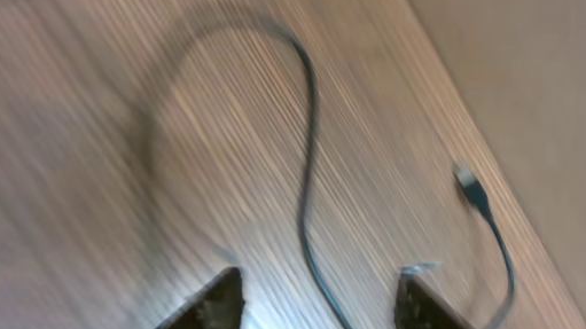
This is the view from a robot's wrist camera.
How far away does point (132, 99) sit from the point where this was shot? 249 mm
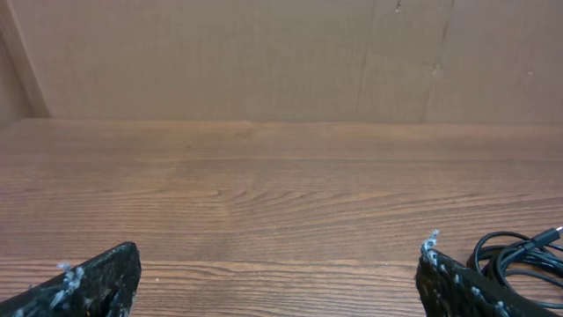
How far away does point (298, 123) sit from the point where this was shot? 608 mm
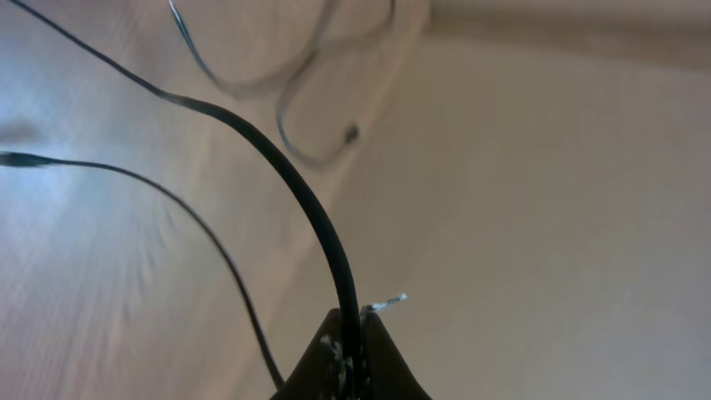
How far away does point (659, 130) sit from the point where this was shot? 435 mm
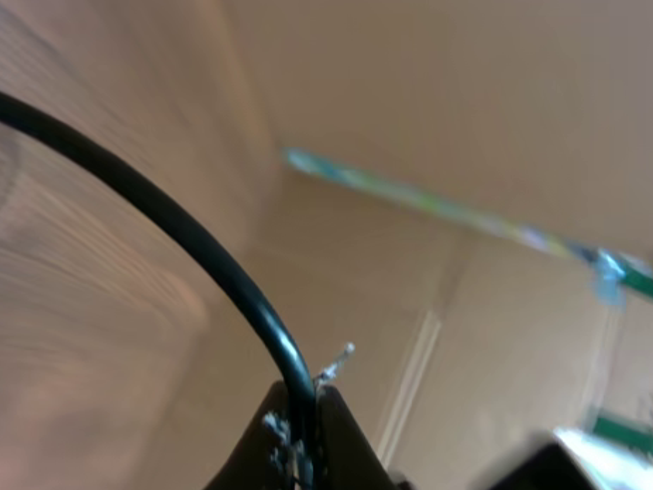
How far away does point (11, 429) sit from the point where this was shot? 562 mm
